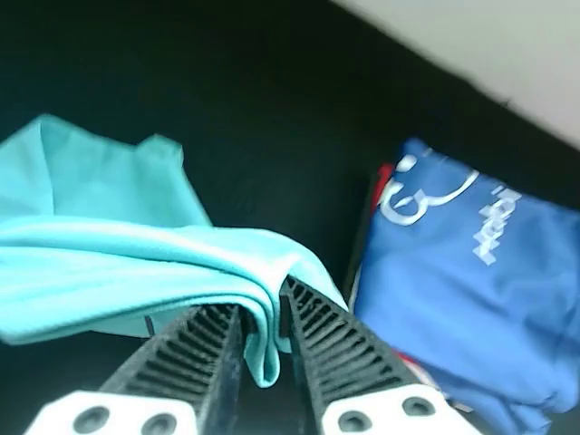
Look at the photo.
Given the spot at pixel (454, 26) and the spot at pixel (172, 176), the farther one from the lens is the spot at pixel (454, 26).
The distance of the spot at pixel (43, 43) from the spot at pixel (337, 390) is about 0.363 meters.
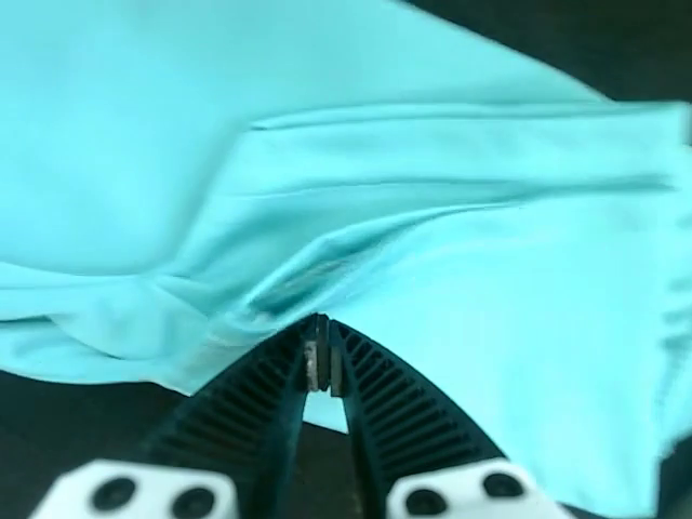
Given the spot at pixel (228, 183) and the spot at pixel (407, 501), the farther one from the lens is the spot at pixel (228, 183).
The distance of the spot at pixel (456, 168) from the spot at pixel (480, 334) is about 0.052 meters.
